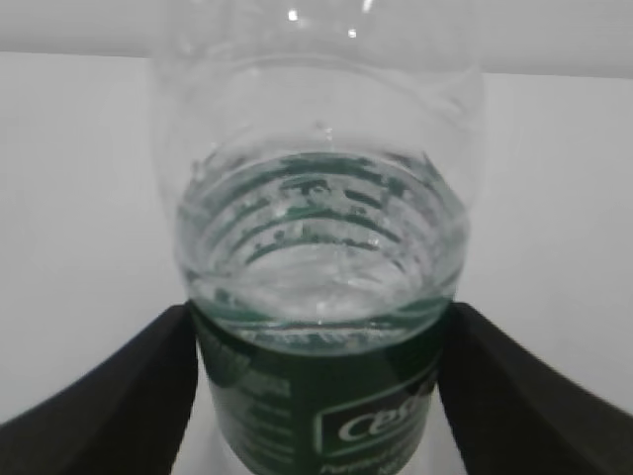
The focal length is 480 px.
How much farther point x=174, y=290 is than point x=362, y=428 from the camera: 10.7 cm.
The scene depth at point x=166, y=79 is 37.1 cm.
From where the picture was taken, point x=81, y=273 is about 21.3 cm away.
The estimated distance from point x=315, y=71 to point x=20, y=402 is 29.5 cm.
From the camera's viewpoint, the closer of point x=206, y=133 and point x=20, y=402 is point x=20, y=402.
Point x=315, y=71 has a depth from the camera of 37.9 cm.
